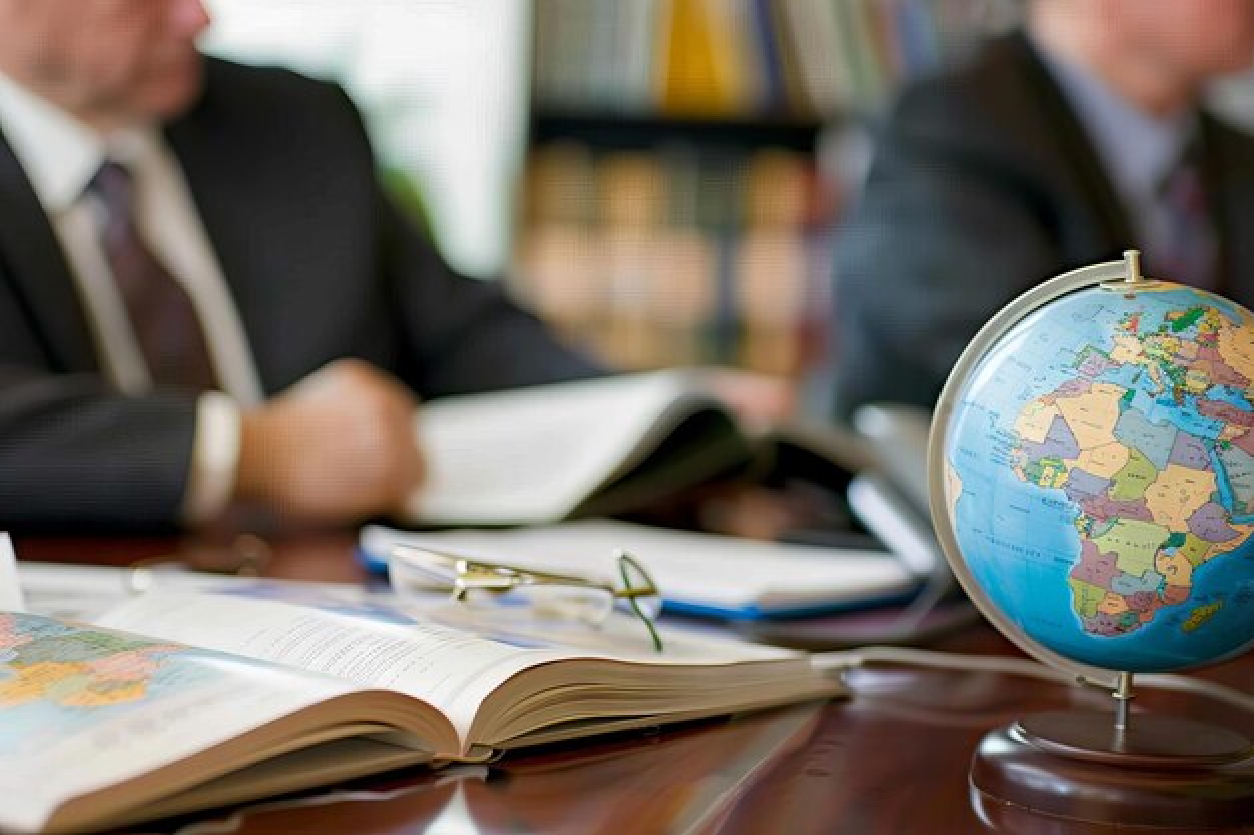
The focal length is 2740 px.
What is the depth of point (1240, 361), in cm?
128.5
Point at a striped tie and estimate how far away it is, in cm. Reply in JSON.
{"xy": [151, 291], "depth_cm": 205.0}
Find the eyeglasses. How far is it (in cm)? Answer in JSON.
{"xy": [529, 585], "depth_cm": 142.5}
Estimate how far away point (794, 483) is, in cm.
204.2
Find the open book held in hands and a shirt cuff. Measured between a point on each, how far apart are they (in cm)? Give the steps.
Open book held in hands: at (593, 449), depth ~ 192.8 cm
Shirt cuff: at (213, 459), depth ~ 183.2 cm
Offset across the image ~ 25.3 cm
Depth offset = 192.8 - 183.2 = 9.6 cm
Distance = sqrt(offset across the image**2 + depth offset**2) = sqrt(25.3**2 + 9.6**2) = 27.1 cm
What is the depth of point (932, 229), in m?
2.652
